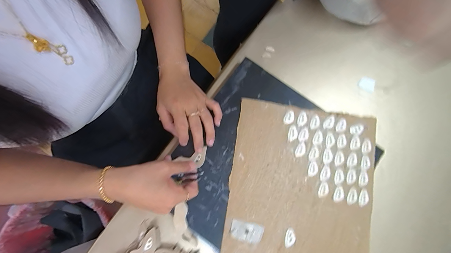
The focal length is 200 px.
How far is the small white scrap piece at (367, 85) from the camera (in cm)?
40.6
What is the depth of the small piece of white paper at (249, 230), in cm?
32.8
